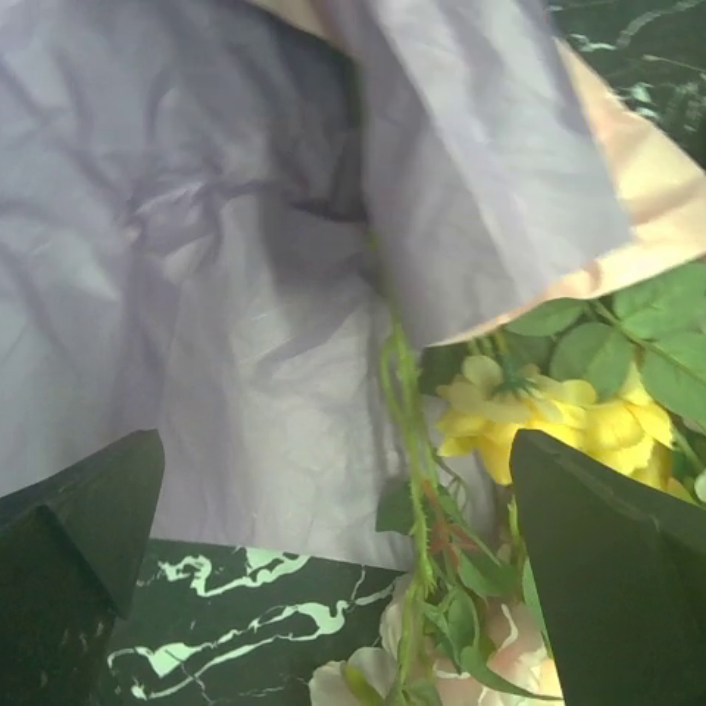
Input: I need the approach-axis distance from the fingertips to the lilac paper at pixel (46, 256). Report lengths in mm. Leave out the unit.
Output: 84
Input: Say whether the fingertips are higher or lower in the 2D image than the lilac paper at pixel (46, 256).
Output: lower
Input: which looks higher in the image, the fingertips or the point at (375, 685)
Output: the fingertips
